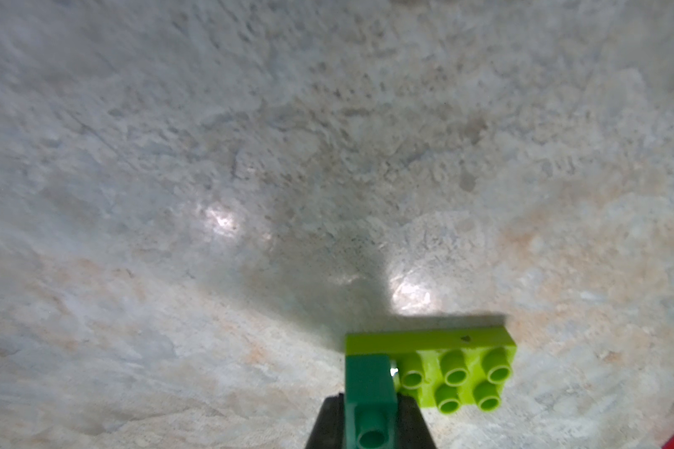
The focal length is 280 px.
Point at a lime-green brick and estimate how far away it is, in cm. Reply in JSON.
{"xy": [455, 366], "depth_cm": 10.0}
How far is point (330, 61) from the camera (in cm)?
6.8
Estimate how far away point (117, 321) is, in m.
0.10
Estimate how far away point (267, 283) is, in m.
0.09
